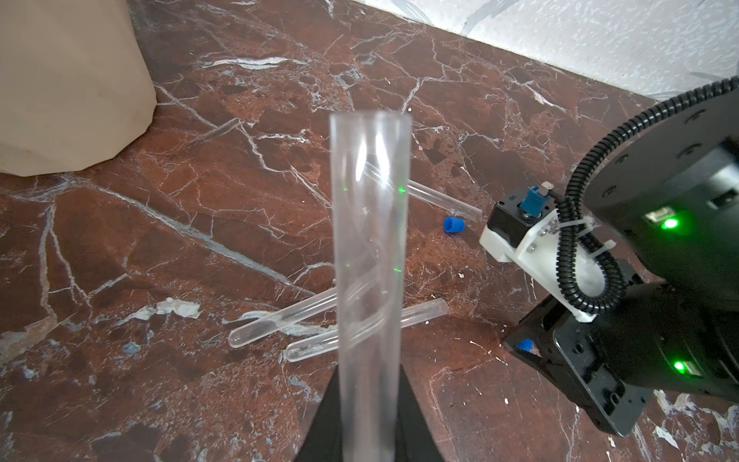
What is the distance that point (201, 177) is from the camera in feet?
0.826

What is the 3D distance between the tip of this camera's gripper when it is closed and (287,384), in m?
0.144

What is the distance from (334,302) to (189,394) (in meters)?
0.122

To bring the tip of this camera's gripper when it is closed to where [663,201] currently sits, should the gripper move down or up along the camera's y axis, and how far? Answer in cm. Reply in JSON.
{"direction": "up", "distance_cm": 6.0}

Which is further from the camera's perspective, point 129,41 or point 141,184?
point 141,184

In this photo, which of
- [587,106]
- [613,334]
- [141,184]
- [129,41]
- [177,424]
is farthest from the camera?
[587,106]

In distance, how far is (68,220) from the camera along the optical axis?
21.2cm

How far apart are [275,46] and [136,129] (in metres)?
0.195

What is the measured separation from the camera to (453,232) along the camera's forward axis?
292 millimetres

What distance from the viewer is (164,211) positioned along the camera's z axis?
0.762 ft

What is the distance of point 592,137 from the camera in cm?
44.5

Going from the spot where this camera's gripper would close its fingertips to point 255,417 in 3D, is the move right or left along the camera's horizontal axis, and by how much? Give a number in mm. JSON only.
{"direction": "left", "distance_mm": 85}

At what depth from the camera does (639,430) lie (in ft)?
0.866

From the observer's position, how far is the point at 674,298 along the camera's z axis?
13.8cm

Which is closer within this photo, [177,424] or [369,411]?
[369,411]

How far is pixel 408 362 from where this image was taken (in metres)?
0.235

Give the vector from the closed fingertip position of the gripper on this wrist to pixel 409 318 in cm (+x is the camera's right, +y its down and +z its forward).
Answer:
(3.8, 2.8, 14.6)

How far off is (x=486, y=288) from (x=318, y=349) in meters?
0.186

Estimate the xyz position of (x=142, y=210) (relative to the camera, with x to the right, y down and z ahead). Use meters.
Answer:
(-0.199, -0.015, 0.228)

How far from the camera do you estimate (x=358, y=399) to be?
73 mm

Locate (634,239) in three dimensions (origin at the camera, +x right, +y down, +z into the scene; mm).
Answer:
(115, 4, 112)

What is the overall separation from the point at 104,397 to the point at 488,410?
0.983ft

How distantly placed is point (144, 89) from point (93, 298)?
174 millimetres

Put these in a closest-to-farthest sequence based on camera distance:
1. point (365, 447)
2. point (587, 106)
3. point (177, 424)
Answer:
point (365, 447) < point (177, 424) < point (587, 106)

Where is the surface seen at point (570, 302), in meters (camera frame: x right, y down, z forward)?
(0.128, 0.043, 0.165)

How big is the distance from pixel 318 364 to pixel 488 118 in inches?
15.24
